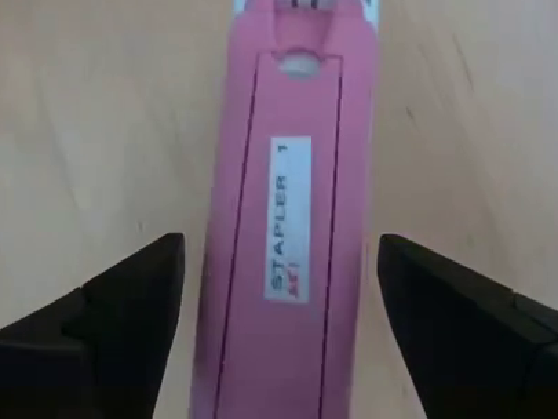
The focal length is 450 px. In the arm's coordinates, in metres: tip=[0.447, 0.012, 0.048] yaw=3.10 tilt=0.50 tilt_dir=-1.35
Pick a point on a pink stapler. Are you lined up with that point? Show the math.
Pink stapler: pixel (287, 214)
Where the gripper would land: (279, 253)
Gap right in the picture ≈ 0.003 m
Gap up in the picture ≈ 0.008 m
Picture right, in the arm's axes = (cos(yaw), sin(yaw)) = (cos(3.10), sin(3.10)) = (-0.999, 0.042)
Picture up, in the arm's axes = (-sin(yaw), cos(yaw)) = (-0.042, -0.999)
Move = gap right * picture right + gap up * picture up = 0.003 * (-0.999, 0.042) + 0.008 * (-0.042, -0.999) = (-0.003, -0.008) m
Goal = tip + move = (0.447, 0.012) + (-0.003, -0.008) = (0.444, 0.004) m
Distance to move = sqrt((-0.003)^2 + (-0.008)^2) = 0.009 m
Lined up (within 0.02 m)? 0.009 < 0.02, so yes
